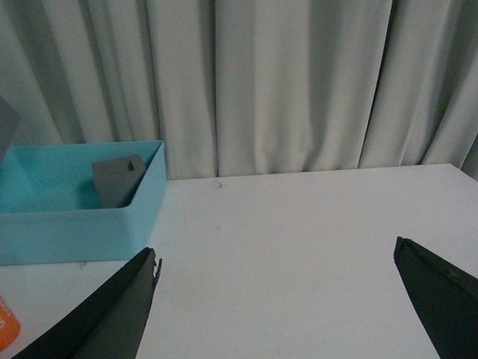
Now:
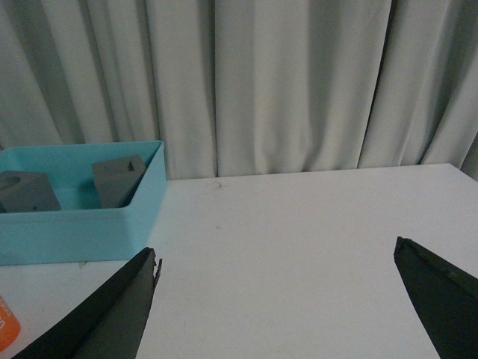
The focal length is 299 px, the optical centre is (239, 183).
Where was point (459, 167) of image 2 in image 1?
[460, 167]
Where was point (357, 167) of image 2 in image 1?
[357, 167]
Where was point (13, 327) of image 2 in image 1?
[13, 326]
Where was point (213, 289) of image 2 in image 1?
[214, 290]
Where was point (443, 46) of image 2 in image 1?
[443, 46]
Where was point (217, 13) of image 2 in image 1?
[218, 13]
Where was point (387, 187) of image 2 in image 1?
[387, 187]
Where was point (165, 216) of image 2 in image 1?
[165, 216]
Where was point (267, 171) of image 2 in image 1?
[268, 171]
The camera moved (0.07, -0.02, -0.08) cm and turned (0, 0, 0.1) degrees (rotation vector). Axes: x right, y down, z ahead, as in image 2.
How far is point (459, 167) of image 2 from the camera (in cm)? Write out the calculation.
Same point in image 1: (460, 167)
Lens distortion: small
Without the rotation = (460, 167) rotated by (0, 0, -0.1) degrees = (460, 167)
Parallax in x = 460 - 459 = 1 px, too small to triangulate
Estimated depth: about 70.8 cm
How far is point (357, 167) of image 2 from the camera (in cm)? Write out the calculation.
Same point in image 1: (357, 167)
Lens distortion: small
Without the rotation = (357, 167) rotated by (0, 0, -0.1) degrees = (357, 167)
Parallax in x = 357 - 357 = 0 px, too small to triangulate
Estimated depth: about 69.1 cm
